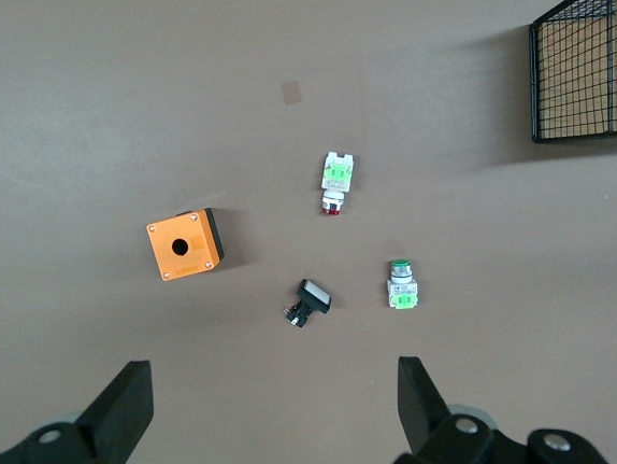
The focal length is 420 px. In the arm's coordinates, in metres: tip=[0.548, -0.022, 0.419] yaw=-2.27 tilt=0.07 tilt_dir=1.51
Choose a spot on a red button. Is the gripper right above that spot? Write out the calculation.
Red button: at (336, 181)
Spot straight below the gripper: (313, 215)
Offset right in the picture ≈ 0.033 m
Offset up in the picture ≈ 0.049 m
Picture right, in the arm's axes = (cos(yaw), sin(yaw)) = (cos(-2.27), sin(-2.27)) = (-0.644, -0.765)
Picture up, in the arm's axes = (-sin(yaw), cos(yaw)) = (0.765, -0.644)
Move = offset right × picture right + offset up × picture up = 0.033 × (-0.644, -0.765) + 0.049 × (0.765, -0.644) = (0.016, -0.057) m
Target = tip + move = (0.548, -0.022) + (0.016, -0.057) = (0.564, -0.079) m
Distance to move = √(0.016² + (-0.057)²) = 0.059 m
Lined up (within 0.02 m)? 0.059 ≥ 0.02, so no
